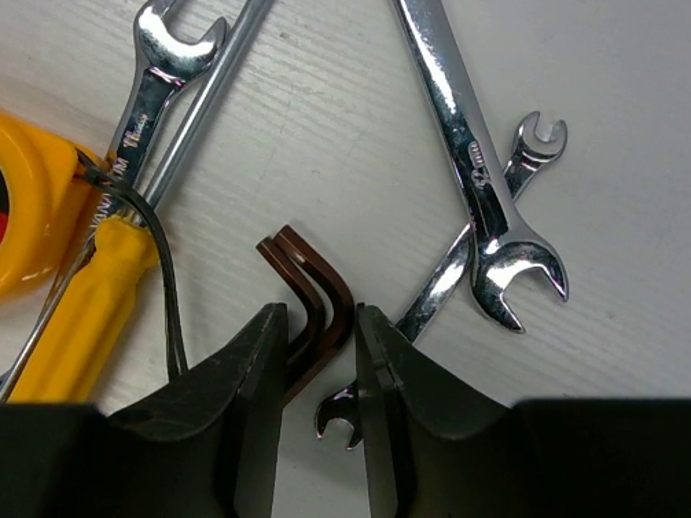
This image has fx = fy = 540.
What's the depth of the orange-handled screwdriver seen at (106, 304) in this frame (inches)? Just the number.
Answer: 5.3
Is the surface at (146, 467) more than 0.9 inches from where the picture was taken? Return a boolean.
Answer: True
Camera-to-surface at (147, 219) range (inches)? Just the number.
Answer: 5.5
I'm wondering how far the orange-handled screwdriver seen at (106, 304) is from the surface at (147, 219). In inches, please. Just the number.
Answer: 1.0
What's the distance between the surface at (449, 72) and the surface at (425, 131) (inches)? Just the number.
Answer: 0.7
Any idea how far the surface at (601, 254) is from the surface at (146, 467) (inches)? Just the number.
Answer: 5.5
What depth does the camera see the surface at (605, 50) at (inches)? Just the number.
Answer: 5.9
